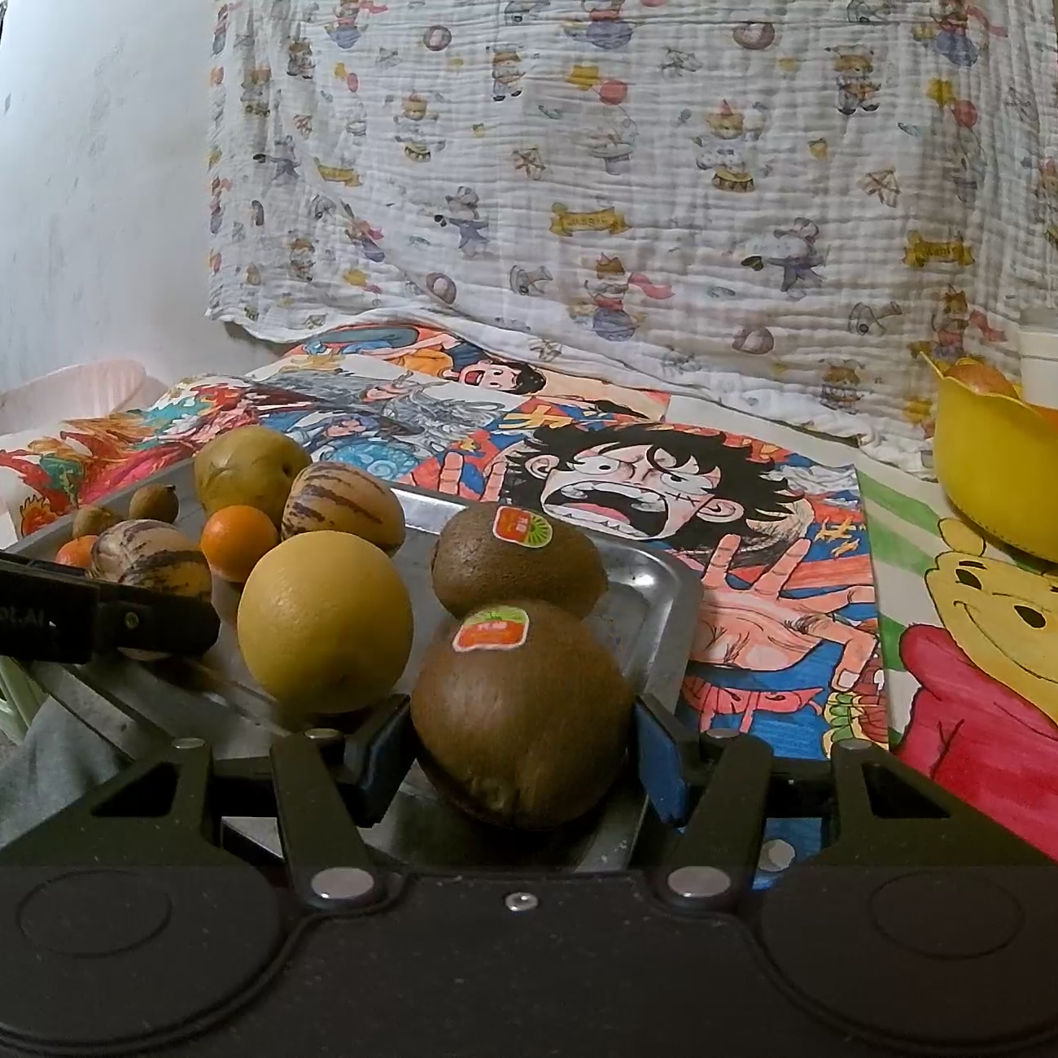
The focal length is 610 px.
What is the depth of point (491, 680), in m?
0.119
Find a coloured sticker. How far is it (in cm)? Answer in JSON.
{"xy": [499, 626], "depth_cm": 12.9}
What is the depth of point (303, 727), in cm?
17.9
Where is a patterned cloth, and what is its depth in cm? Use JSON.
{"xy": [748, 207], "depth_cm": 42.0}
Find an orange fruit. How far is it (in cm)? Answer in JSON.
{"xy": [241, 534], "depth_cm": 23.2}
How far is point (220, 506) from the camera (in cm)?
25.7
